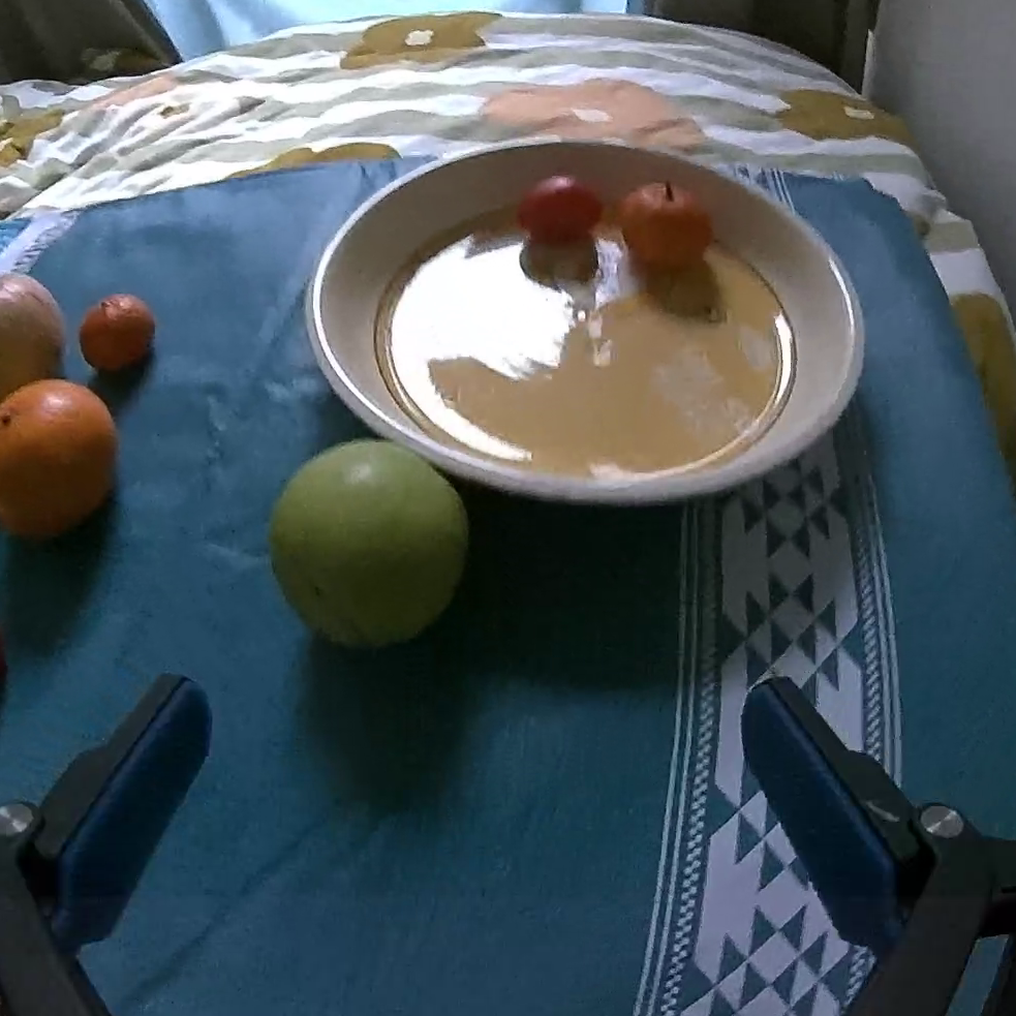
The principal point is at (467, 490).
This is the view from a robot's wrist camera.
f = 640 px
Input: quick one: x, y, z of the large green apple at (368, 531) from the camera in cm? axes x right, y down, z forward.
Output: -2.4, 0.7, 14.6
